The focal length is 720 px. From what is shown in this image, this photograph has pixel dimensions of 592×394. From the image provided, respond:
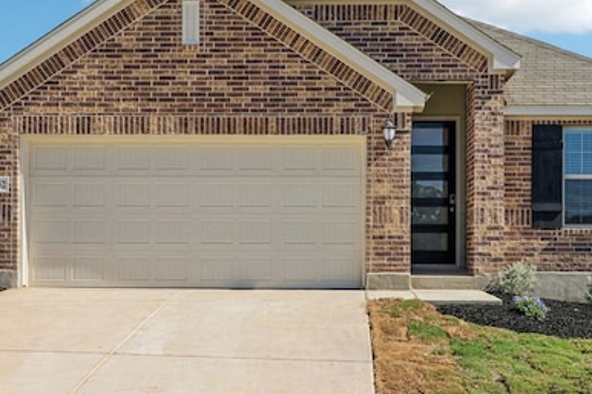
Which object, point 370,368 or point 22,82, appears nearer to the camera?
point 370,368

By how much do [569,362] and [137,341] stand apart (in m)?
4.75

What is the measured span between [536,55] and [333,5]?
169 inches

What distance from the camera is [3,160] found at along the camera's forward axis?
11.2 metres

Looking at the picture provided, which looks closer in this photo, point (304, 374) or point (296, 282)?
point (304, 374)

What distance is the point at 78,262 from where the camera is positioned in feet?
36.9

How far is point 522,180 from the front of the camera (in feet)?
39.1

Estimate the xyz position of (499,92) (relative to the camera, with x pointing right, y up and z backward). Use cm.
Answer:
(331, 170, -1155)

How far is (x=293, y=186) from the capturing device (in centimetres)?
1098

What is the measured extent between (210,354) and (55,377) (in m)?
1.52

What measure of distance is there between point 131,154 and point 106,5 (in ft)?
7.31

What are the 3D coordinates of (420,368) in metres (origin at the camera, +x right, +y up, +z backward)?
(1.24, -1.70, -7.13)

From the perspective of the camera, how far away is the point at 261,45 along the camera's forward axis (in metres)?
10.8

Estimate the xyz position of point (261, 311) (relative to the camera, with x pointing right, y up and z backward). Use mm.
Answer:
(-439, -1480, -9380)

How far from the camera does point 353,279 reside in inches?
428

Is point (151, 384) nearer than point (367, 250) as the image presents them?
Yes

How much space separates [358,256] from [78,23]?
540 cm

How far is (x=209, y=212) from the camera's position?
36.3 feet

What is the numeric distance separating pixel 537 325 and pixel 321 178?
12.5 ft

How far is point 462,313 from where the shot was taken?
30.9 ft

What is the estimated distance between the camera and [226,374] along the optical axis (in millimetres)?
7071
